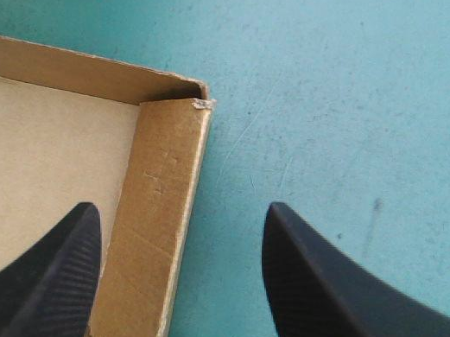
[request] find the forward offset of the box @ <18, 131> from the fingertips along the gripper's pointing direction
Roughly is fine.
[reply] About 229 mm
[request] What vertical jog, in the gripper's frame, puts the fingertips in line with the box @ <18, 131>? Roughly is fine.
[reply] Down by 62 mm
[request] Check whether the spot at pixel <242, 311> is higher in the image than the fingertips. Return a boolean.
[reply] False
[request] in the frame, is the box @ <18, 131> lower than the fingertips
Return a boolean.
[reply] False
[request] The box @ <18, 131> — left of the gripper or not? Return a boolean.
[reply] True
